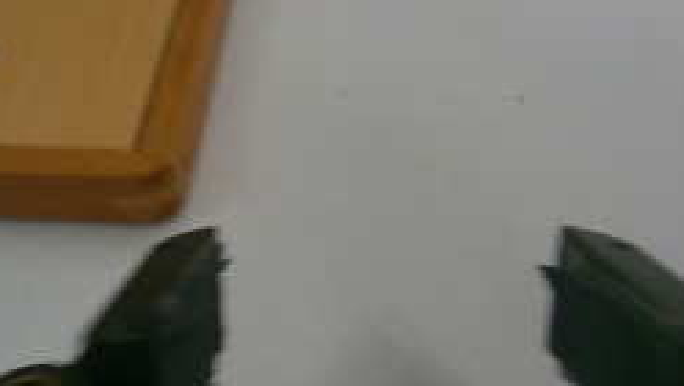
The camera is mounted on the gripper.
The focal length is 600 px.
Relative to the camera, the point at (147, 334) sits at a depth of 7 centimeters.
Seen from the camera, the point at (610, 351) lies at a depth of 8 centimeters.
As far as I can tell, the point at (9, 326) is 14 centimeters from the camera.
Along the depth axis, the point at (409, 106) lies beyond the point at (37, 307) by 4 centimeters.
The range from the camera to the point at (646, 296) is 7 centimeters.
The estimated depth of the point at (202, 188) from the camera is 16 centimeters.
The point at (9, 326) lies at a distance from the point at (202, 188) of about 6 centimeters.
